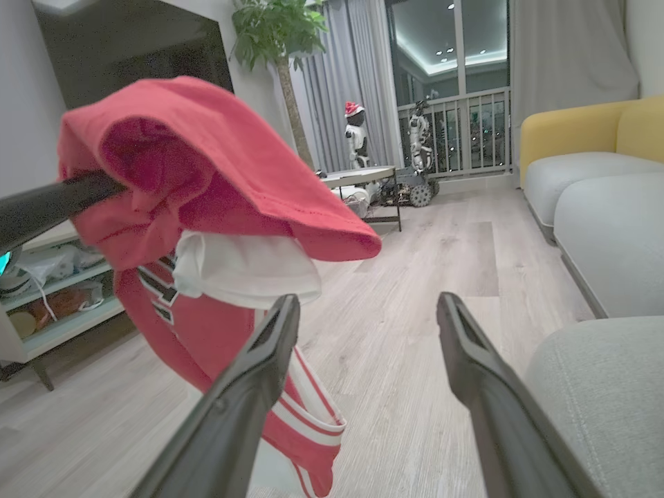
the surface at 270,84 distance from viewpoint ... 313.2 cm
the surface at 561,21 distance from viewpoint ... 289.3 cm
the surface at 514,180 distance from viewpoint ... 346.8 cm
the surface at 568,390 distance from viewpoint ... 36.4 cm
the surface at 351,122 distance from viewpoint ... 359.4 cm
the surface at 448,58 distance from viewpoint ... 362.9 cm
